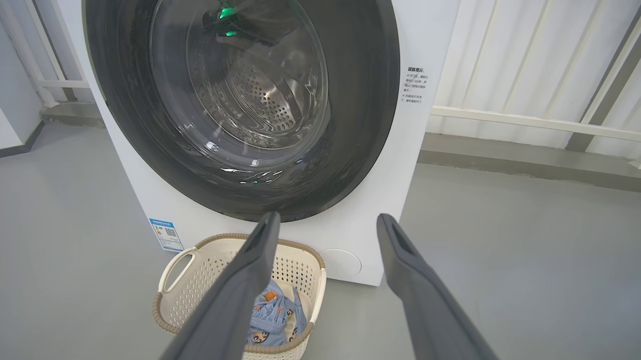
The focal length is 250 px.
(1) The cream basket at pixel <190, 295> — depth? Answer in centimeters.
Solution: 49 centimeters
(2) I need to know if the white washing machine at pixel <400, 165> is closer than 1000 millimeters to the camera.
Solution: Yes
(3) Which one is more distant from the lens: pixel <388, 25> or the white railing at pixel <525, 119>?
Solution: The white railing at pixel <525, 119>
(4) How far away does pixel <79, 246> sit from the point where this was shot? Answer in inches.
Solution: 26 inches
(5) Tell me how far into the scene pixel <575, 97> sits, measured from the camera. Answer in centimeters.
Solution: 101 centimeters
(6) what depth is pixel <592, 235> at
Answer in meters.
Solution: 0.76 meters
